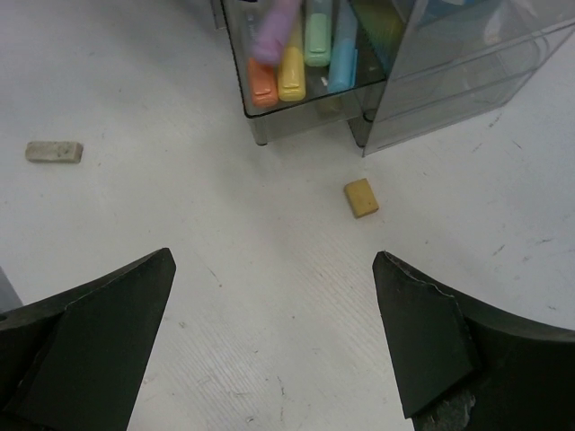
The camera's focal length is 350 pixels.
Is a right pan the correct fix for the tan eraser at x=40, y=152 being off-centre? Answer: No.
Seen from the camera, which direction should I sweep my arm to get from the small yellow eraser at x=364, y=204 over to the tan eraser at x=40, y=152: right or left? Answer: Left.
